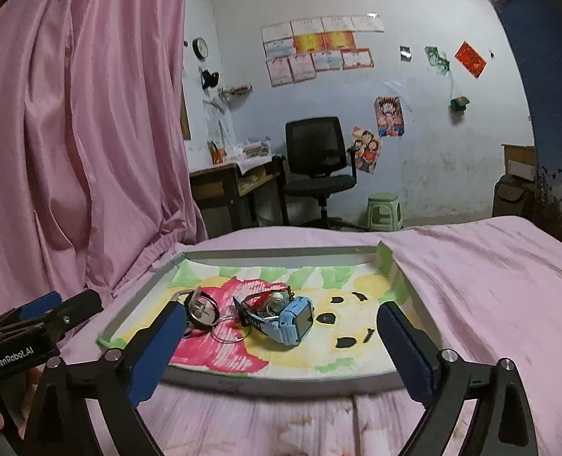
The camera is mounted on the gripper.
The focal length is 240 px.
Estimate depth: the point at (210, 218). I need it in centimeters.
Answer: around 153.9 cm
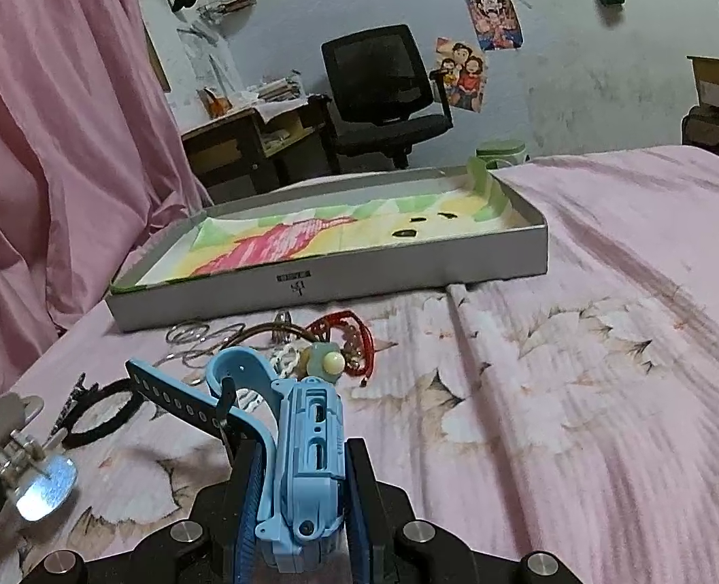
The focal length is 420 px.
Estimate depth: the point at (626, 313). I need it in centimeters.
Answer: around 20.6 cm
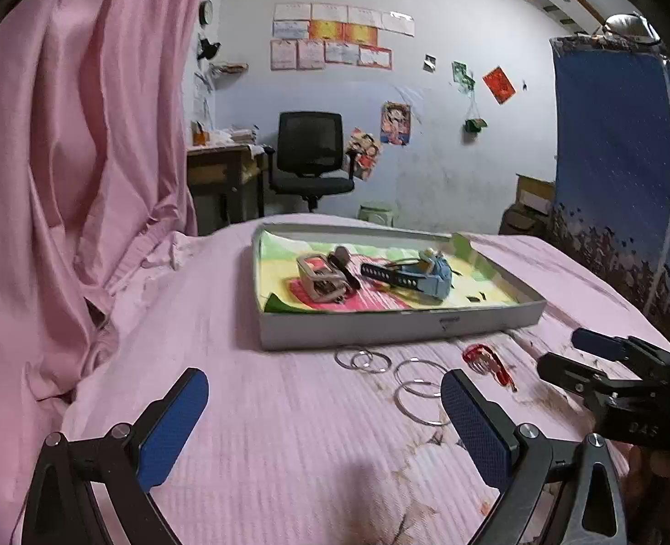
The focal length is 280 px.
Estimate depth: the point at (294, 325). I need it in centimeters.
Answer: around 19.7 cm
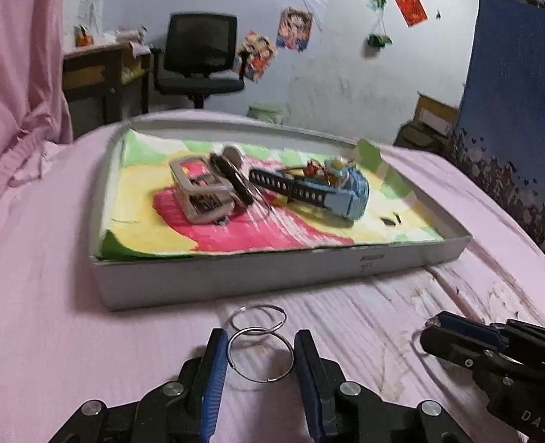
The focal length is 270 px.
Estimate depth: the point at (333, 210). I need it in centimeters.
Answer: around 23.4 cm
